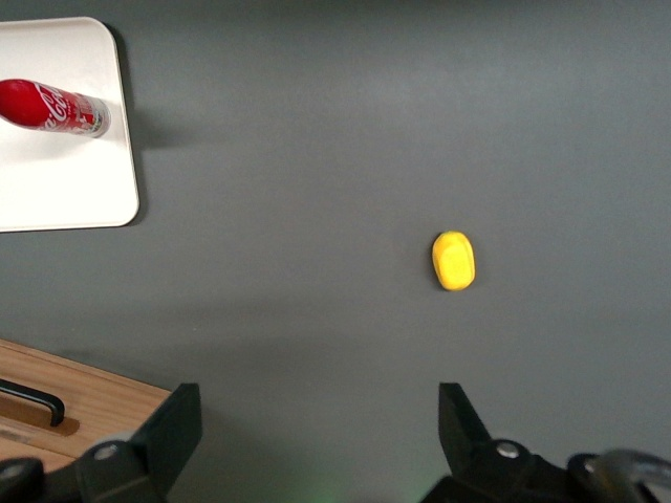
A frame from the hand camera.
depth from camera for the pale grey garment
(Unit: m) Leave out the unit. no pale grey garment in view
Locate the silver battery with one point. can't see any silver battery
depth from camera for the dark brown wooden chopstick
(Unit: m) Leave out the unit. no dark brown wooden chopstick in this image
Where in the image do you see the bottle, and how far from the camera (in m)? (51, 107), 0.441 m
